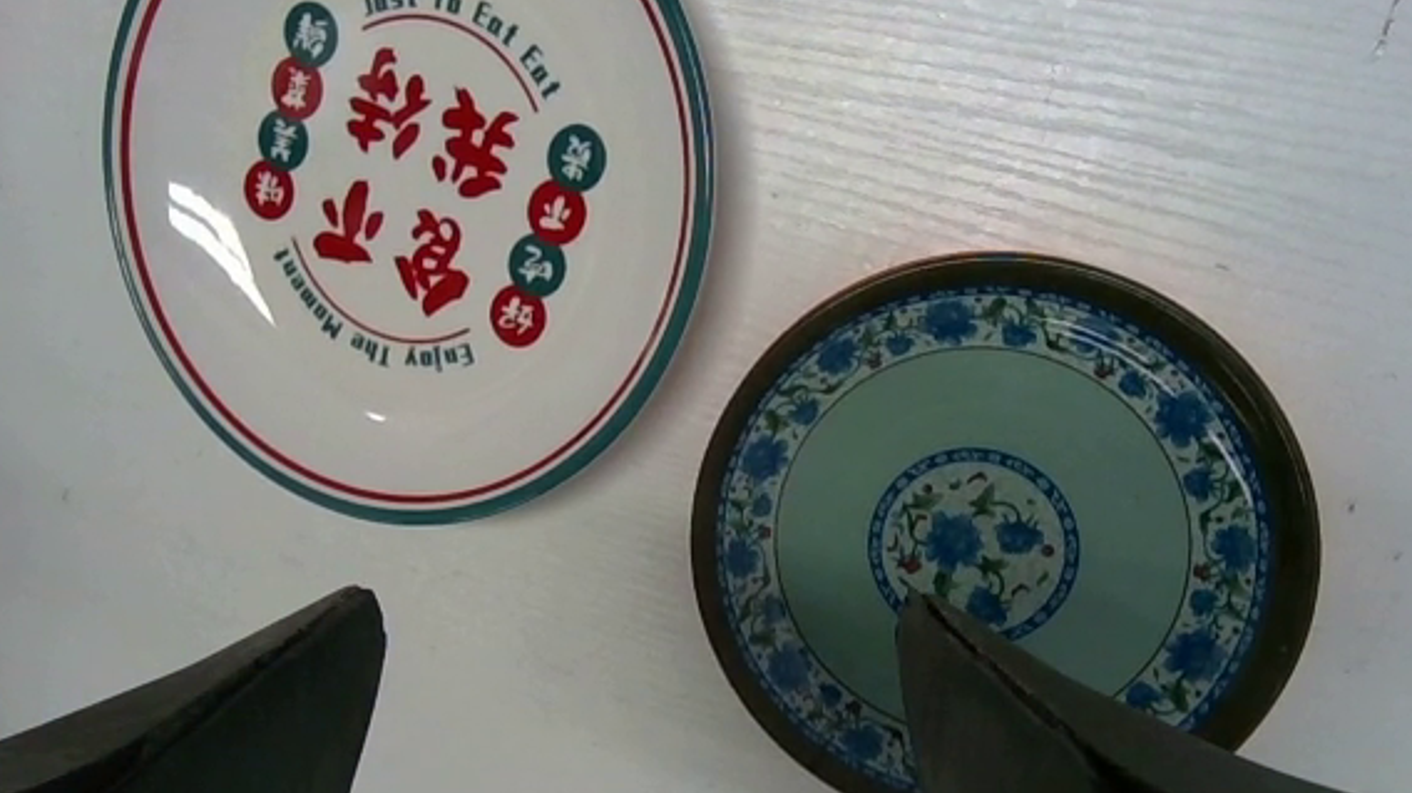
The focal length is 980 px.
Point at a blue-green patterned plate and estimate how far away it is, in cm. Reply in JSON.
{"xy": [1013, 438], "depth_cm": 24.8}
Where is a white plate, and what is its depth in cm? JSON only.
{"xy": [411, 128], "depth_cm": 29.4}
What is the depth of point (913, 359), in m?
0.250
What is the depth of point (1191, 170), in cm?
23.6
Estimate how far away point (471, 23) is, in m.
0.281
